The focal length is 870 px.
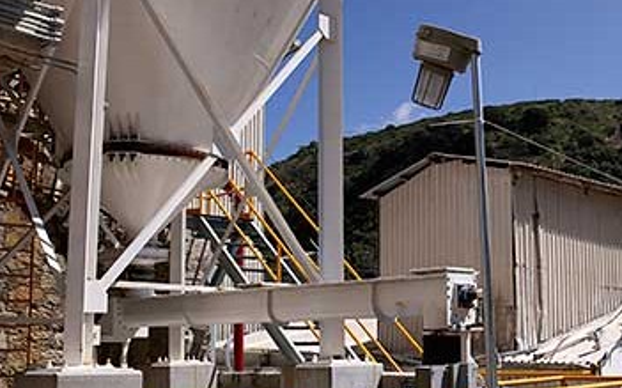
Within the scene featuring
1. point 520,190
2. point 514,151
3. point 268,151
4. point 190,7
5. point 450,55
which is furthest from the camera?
point 514,151

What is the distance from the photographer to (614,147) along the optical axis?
73.9 m

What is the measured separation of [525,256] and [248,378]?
933 cm

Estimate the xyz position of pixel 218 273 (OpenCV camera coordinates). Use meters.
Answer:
(-1.37, 1.21, 13.37)

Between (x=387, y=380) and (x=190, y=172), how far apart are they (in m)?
3.68

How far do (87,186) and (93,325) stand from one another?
123 centimetres

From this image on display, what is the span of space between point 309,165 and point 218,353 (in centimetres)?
5125

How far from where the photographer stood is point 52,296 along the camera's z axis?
12541 millimetres

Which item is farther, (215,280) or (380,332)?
(380,332)

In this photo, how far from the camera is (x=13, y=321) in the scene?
9.97 m

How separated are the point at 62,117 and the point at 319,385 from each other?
159 inches

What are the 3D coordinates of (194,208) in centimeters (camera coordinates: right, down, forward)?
(-177, 23, 1374)

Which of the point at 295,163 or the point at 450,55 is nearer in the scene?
the point at 450,55

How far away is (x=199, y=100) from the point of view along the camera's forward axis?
930cm

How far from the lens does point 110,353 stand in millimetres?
12732

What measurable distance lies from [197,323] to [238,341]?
354 cm

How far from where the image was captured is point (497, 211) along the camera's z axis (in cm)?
1890

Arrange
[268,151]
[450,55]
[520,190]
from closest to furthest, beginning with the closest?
[450,55] → [268,151] → [520,190]

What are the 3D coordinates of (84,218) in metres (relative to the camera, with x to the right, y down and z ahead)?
(-1.99, 0.23, 8.06)

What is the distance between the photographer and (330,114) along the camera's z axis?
10.2m

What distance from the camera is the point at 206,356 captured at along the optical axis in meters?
12.9

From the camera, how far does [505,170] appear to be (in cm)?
1882

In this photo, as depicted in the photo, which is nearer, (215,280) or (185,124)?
(185,124)
